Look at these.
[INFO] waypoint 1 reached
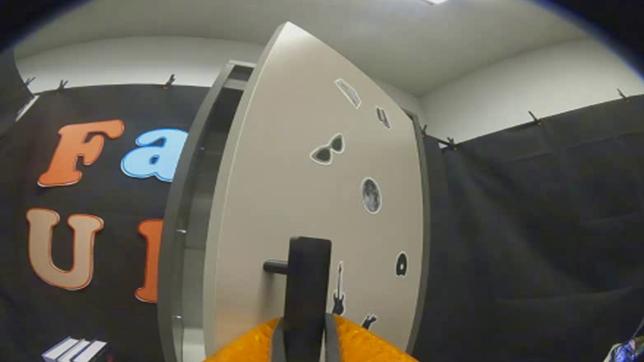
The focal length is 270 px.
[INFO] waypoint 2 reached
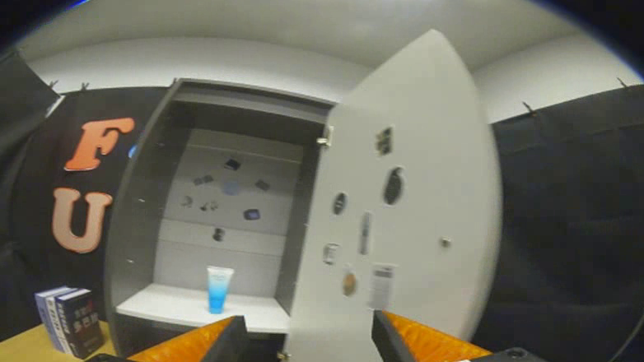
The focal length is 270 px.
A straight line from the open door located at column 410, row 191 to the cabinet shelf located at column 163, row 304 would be 0.567 metres long.
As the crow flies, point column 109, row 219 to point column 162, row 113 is 0.641 metres.
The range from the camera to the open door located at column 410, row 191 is 0.320 metres.
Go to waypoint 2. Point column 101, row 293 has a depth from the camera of 0.714 metres.
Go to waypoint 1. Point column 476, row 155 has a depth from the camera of 1.302 metres.
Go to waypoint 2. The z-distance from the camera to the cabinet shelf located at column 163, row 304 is 0.464 metres.
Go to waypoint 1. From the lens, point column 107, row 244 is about 0.608 metres away.
